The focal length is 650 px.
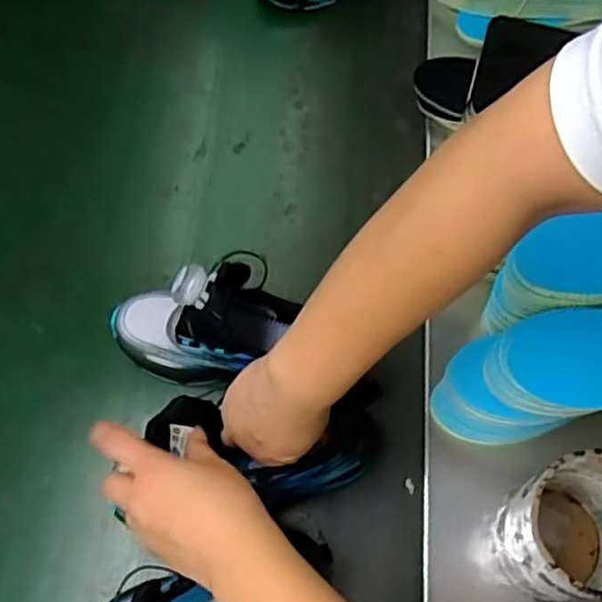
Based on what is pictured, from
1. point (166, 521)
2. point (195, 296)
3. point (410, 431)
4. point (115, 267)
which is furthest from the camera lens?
point (115, 267)

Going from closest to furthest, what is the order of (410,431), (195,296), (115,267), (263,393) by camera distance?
(263,393) → (195,296) → (410,431) → (115,267)

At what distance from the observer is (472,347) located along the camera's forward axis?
0.47m

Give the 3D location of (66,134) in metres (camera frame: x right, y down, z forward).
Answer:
(-0.217, -0.157, 0.662)

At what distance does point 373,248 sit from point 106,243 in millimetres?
362

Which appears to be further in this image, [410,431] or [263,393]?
[410,431]

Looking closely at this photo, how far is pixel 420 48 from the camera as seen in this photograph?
0.72 m

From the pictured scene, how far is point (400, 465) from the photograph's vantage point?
1.705ft

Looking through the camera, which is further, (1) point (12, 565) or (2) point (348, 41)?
(2) point (348, 41)

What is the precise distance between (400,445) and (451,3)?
46.6 cm

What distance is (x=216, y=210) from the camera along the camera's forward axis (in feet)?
2.06

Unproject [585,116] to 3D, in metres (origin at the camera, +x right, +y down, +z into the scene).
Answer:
(0.107, -0.069, 0.236)

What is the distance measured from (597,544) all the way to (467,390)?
0.15m

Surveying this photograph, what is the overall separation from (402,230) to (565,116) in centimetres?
9.1

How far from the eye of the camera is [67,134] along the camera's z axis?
66.2 cm

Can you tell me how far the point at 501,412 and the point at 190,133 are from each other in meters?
0.41

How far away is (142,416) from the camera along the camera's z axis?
1.785 ft

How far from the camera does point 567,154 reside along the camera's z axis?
0.817 feet

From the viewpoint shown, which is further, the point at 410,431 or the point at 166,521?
the point at 410,431

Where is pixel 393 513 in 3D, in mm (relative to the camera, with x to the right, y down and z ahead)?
(74, 166, 499)

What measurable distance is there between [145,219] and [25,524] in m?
0.28

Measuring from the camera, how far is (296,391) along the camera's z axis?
38.6cm

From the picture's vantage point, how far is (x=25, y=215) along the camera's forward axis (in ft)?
2.06
